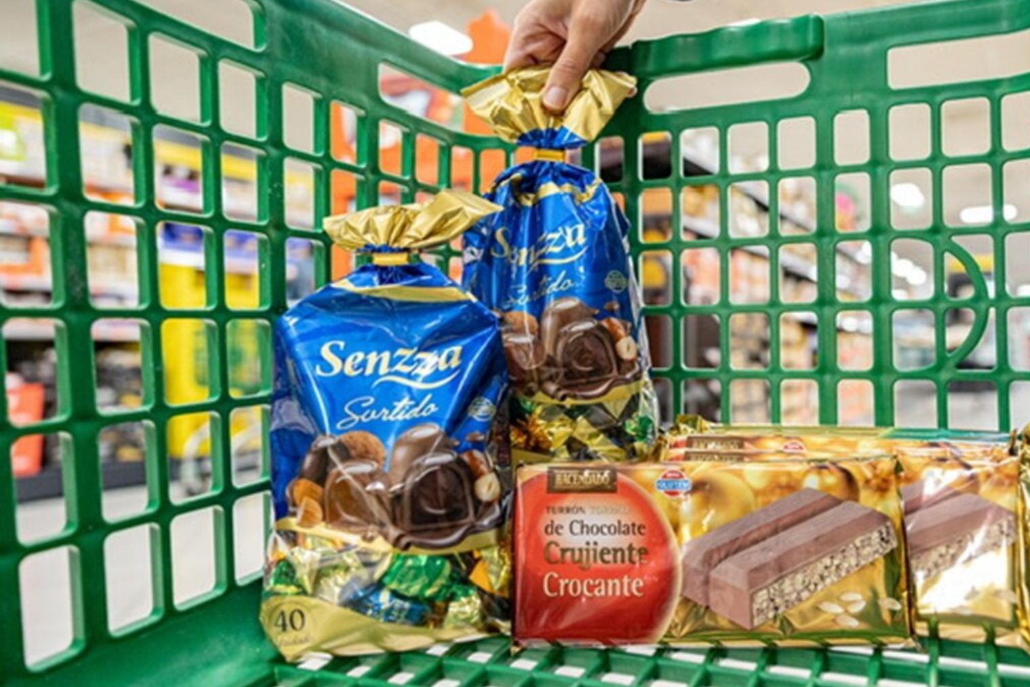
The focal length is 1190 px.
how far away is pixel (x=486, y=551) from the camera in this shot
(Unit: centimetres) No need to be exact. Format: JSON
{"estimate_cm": 59}

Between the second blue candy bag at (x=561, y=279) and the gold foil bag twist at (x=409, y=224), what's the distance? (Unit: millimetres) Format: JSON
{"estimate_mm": 106}

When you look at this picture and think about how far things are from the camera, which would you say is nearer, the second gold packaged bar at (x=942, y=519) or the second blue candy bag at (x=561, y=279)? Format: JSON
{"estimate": "second gold packaged bar"}

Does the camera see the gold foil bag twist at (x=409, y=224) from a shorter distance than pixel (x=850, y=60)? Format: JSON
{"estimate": true}

